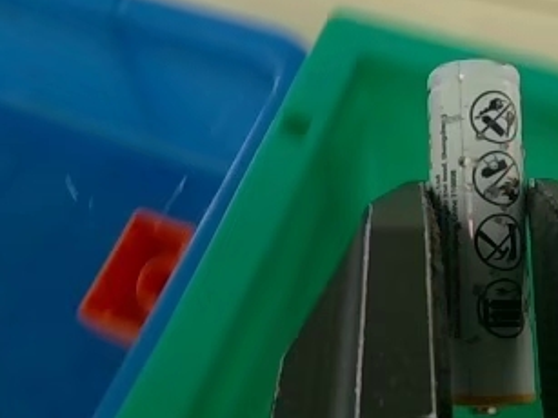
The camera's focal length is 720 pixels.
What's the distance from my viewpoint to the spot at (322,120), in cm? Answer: That's 15.6 centimeters.
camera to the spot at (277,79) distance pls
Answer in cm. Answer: Roughly 17.8 centimeters.
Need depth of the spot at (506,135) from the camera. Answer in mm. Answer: Its depth is about 94 millimeters.
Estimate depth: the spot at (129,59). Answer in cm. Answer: Around 21.2 centimeters.
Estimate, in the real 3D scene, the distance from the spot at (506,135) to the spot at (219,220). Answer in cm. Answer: 7.9 centimeters
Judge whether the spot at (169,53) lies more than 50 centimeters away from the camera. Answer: No
